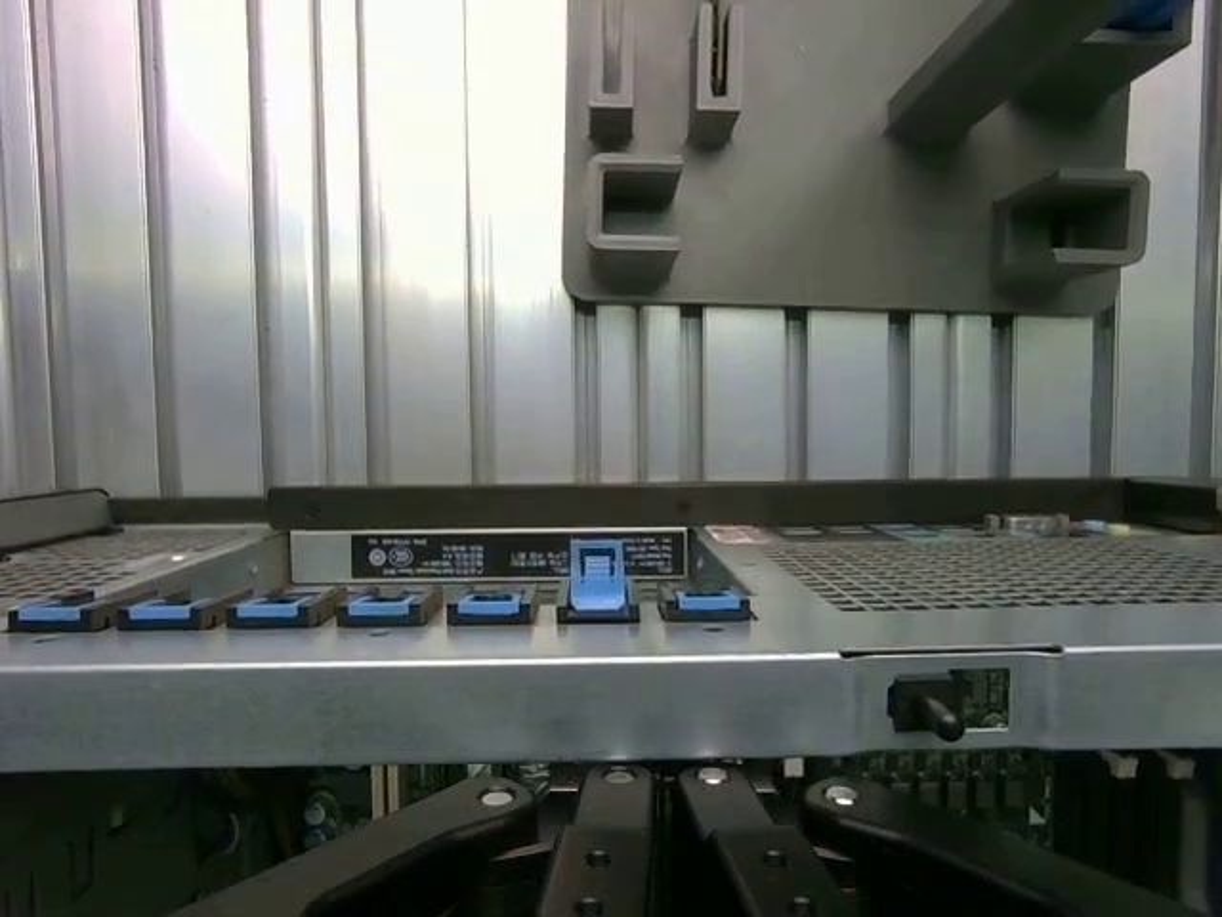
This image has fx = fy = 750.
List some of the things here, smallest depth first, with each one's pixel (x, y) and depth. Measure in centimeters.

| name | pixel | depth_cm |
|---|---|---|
| black toggle switch | [932, 703] | 11.6 |
| metal server chassis | [808, 675] | 11.9 |
| blue latch | [147, 610] | 13.9 |
| blue latch | [62, 610] | 14.0 |
| blue latch | [363, 606] | 14.0 |
| blue latch | [491, 604] | 14.0 |
| blue latch | [291, 604] | 14.1 |
| blue latch | [686, 600] | 14.1 |
| gray plastic tool holder | [856, 155] | 27.8 |

